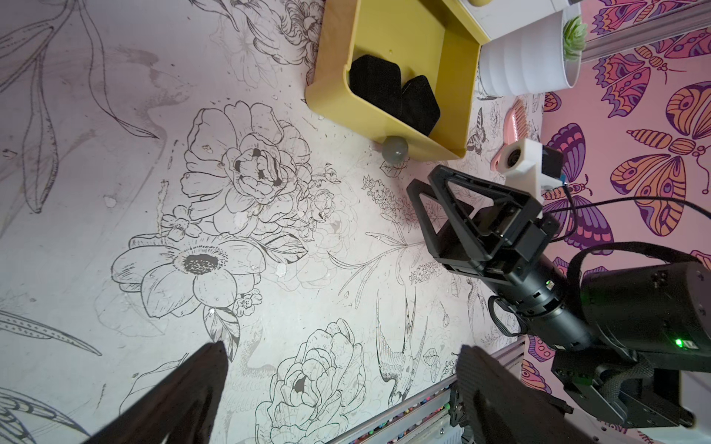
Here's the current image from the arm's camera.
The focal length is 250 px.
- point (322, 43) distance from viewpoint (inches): 8.9
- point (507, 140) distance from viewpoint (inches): 20.4
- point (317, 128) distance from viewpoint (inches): 9.6
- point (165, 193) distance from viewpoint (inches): 6.9
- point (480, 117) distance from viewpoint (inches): 17.5
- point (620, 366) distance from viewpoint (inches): 7.3
